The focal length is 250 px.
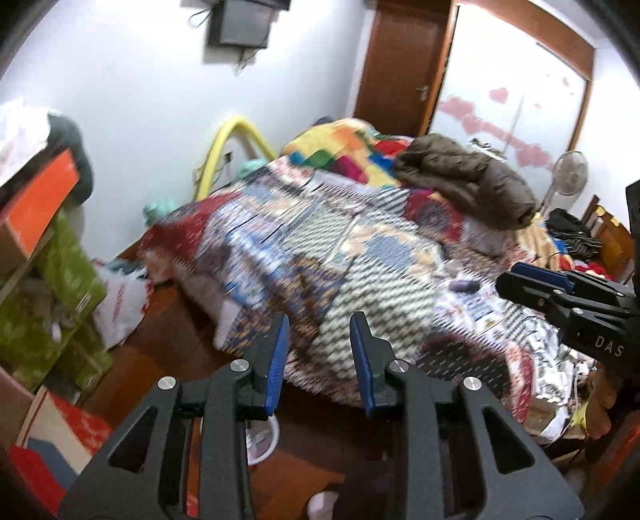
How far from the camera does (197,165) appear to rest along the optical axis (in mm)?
1160

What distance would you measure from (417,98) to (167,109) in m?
2.607

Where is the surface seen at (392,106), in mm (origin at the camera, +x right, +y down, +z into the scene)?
(857, -1812, 2446)

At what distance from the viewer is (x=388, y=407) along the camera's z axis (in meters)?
0.063

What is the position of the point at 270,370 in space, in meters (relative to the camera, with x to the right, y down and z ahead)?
(-0.018, 0.039, 0.078)

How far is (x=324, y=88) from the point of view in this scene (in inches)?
77.47

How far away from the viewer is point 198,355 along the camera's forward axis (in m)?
0.739

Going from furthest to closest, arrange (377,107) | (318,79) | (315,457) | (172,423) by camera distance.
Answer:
(377,107) > (318,79) > (315,457) > (172,423)

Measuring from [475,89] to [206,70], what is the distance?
2145 mm

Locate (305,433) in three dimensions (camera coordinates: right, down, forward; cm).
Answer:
(-4.7, 54.3, 61.6)

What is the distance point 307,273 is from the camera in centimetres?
47.0

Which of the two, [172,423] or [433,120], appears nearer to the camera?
[172,423]

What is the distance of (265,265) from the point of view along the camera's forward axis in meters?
0.447

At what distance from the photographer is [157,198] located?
39.58 inches

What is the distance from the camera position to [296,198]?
0.669m

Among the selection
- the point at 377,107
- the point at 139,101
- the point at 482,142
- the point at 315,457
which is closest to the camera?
the point at 315,457

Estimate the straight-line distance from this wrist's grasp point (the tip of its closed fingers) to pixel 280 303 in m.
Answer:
0.340

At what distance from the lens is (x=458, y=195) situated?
67.9cm

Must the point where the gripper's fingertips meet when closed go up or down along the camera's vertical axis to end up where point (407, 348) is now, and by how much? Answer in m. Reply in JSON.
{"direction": "down", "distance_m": 0.139}

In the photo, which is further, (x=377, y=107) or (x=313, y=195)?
(x=377, y=107)

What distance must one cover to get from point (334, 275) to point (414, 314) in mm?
174

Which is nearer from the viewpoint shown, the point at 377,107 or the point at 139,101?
the point at 139,101

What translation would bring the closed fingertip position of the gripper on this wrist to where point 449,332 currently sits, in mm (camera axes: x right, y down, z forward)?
(249, 108, 281)

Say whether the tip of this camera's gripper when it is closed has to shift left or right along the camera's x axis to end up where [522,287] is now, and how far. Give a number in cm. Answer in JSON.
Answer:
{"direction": "right", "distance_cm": 12.7}

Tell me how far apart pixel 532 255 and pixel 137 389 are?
1362 mm

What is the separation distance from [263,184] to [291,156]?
0.752ft

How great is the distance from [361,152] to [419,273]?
1.954 feet
